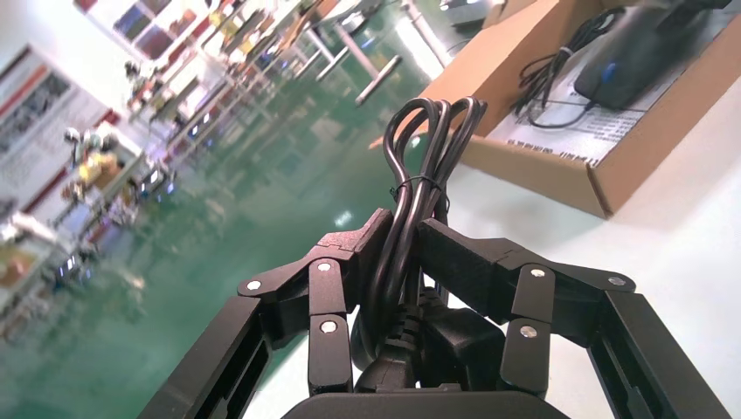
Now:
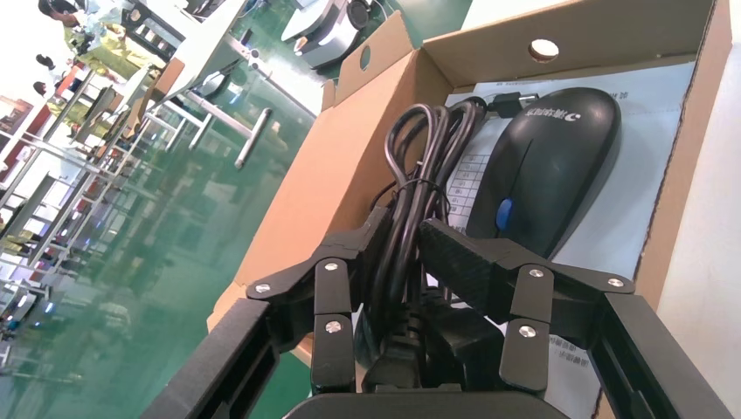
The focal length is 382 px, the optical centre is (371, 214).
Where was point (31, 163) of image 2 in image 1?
[186, 64]
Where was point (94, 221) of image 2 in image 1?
[219, 127]
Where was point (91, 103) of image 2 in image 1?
[242, 22]
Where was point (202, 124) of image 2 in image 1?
[333, 59]
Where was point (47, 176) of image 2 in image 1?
[195, 79]
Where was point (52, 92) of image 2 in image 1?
[217, 6]
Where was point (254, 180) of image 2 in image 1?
[363, 123]
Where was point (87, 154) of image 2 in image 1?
[229, 66]
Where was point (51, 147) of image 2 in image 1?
[205, 53]
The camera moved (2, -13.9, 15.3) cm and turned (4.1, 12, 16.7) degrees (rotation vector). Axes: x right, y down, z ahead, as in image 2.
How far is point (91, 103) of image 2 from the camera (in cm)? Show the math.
Match in image 1: (242, 22)
Lens distortion: small
Without the rotation = (242, 22) rotated by (-4.1, -12, -16.7) degrees = (99, 96)
Parallax in x = 99 - 91 = 8 px, too small to triangulate
Depth: about 441.8 cm
